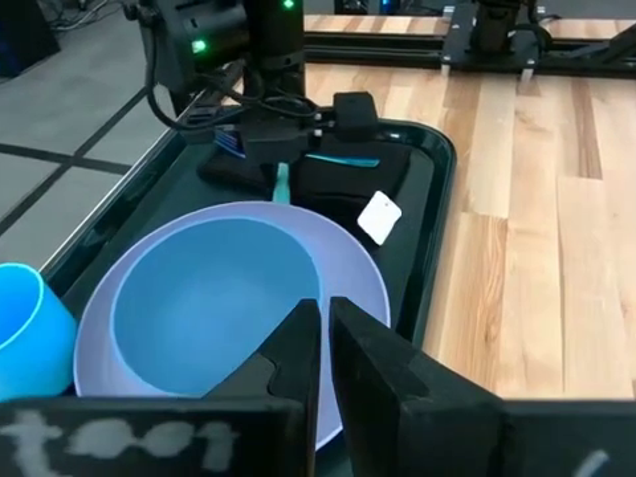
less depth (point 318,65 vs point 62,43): point 318,65
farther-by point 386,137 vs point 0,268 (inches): 8
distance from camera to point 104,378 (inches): 12
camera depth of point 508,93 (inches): 23
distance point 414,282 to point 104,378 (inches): 10
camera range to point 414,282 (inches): 15
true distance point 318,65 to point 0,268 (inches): 21
